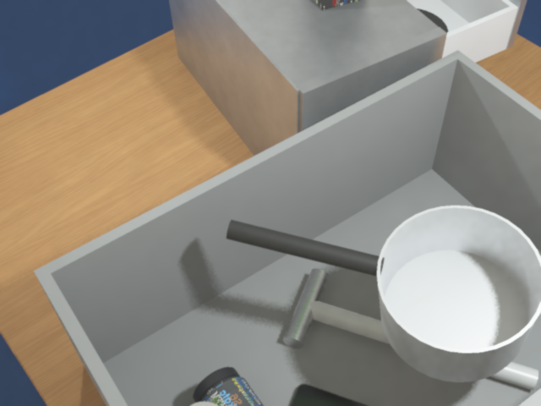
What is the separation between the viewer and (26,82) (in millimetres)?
2256

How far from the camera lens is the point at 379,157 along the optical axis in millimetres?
958

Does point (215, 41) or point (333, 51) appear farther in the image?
point (215, 41)

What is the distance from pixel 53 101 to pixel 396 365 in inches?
28.95

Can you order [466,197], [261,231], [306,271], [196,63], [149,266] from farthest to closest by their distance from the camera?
[196,63] → [466,197] → [306,271] → [149,266] → [261,231]

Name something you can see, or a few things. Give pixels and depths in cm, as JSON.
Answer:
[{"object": "pot", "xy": [440, 287], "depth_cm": 81.1}]

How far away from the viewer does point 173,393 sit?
33.72 inches

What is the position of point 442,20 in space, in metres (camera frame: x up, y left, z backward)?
(0.280, -0.265, -1.065)

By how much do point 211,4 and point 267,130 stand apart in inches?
7.76

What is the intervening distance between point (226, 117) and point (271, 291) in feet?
1.126

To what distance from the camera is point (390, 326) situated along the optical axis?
0.738 m

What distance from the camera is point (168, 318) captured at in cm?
90.7

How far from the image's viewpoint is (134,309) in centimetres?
84.8

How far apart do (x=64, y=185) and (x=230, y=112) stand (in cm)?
28.6

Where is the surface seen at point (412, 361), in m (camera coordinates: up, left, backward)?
(-0.172, -0.155, -0.752)

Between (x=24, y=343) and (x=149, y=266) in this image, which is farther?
(x=24, y=343)

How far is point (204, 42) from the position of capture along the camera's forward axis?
1093mm

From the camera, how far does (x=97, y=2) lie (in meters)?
2.524
